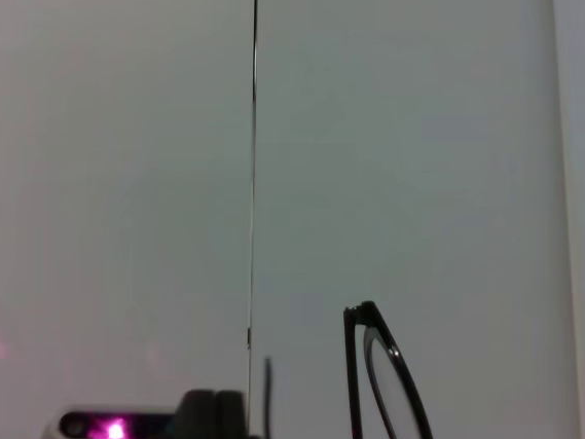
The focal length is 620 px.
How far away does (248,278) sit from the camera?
759 millimetres

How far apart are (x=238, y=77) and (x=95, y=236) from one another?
0.27 meters

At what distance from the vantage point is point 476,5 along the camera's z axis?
0.83 m

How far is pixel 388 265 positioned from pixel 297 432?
0.23 meters

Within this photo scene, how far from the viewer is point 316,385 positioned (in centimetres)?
74.3

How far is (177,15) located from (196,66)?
7.2 centimetres

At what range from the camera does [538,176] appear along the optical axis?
2.683ft

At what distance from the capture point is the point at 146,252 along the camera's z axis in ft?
2.46

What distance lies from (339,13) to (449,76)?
6.59 inches

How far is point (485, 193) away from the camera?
80.7 centimetres

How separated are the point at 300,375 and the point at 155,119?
36.1 centimetres

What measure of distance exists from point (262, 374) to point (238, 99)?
0.34 metres

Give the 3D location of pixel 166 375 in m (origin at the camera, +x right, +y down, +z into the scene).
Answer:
(-0.146, 0.181, 0.726)

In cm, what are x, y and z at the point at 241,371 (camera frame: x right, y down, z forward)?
(-6.0, 17.9, 73.6)

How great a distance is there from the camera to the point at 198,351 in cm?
73.5

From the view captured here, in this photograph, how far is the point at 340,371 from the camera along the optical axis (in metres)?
0.75

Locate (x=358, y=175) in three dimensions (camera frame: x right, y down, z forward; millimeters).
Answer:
(84, -57, 796)

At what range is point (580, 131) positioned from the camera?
0.77 metres
